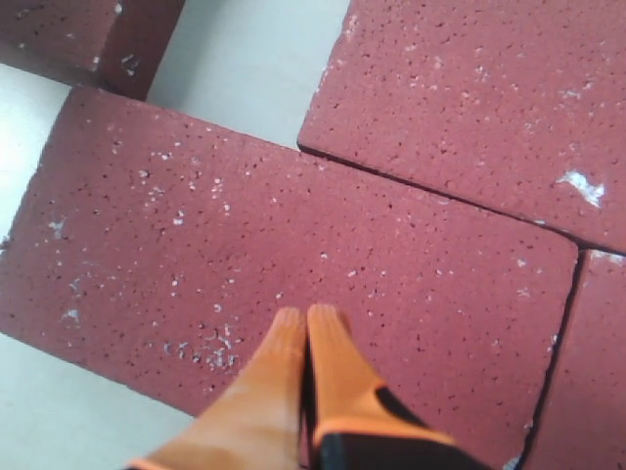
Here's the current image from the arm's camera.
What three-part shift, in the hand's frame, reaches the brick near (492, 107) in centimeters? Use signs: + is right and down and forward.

7.7, -4.3, 10.3

